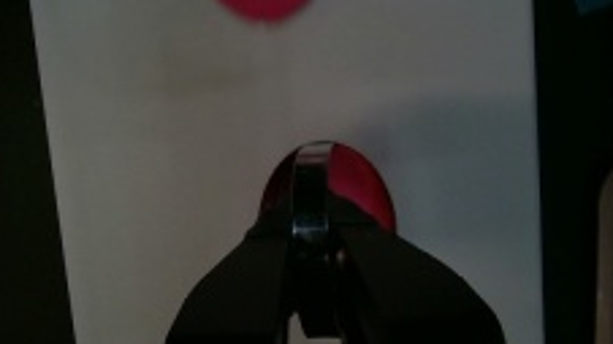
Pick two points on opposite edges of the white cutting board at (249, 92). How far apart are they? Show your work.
Actual span ≈ 25.5 cm
Edges: (45, 99), (533, 83)
Apparent span = √((533 − 45)² + (99 − 83)²) = 488 px
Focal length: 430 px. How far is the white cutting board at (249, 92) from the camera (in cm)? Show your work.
Distance from the camera = focal length × actual span / apparent span = 430 × 25.5 / 488 = 22.5 cm
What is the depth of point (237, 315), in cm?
7.9
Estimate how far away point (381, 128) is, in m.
0.21
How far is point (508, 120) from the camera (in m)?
0.20
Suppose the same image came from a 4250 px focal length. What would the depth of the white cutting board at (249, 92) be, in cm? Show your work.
Distance from the camera = focal length × actual span / apparent span = 4250 × 25.5 / 488 = 222.1 cm
